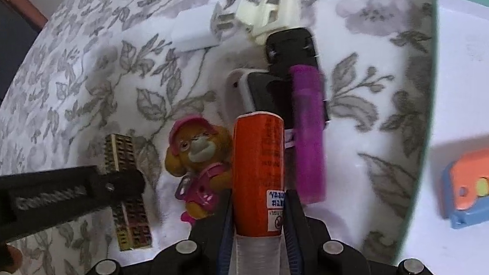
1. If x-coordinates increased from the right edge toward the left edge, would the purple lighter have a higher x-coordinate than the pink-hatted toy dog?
no
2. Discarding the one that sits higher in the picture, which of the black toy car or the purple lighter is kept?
the purple lighter
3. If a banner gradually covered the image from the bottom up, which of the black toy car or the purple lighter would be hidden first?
the purple lighter
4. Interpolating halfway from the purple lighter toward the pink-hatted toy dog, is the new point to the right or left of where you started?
left
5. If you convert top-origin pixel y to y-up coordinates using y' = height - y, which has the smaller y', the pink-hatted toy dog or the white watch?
the pink-hatted toy dog
